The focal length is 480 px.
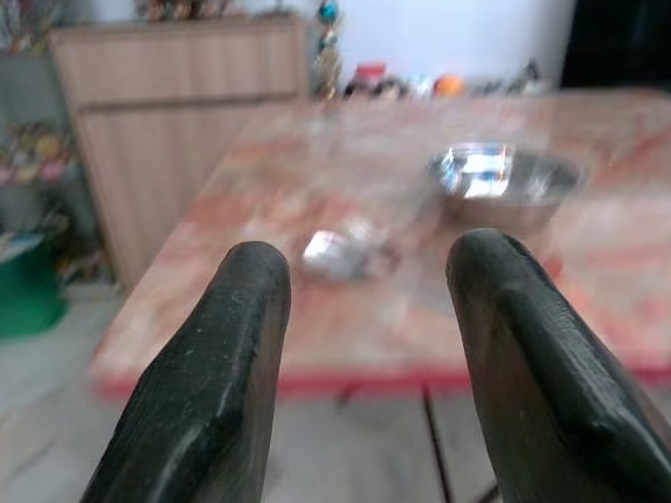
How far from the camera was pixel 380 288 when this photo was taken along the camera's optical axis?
1.163ft

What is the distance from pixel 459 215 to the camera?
17.51 inches

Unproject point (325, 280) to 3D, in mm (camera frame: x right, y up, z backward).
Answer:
(-7, -22, -369)

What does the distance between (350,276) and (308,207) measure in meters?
0.149

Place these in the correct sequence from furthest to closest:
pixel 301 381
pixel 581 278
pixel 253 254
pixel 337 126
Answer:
pixel 337 126 → pixel 581 278 → pixel 301 381 → pixel 253 254

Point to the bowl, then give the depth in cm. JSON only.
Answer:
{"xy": [503, 176], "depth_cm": 48.1}

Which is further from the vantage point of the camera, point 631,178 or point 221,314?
point 631,178

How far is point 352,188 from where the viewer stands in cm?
53.9

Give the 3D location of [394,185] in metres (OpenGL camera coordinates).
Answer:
(0.068, 0.076, -0.544)

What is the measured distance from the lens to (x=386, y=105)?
3.099 feet

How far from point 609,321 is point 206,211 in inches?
14.94

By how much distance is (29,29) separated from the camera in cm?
137.4

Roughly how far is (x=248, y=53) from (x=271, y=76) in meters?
0.074

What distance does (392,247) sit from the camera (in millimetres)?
410

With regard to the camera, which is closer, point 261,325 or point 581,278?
point 261,325

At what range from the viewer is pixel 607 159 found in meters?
0.606

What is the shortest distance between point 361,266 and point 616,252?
0.212m

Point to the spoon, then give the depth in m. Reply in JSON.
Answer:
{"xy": [336, 253], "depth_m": 0.366}

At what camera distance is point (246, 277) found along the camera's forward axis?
8.1 cm
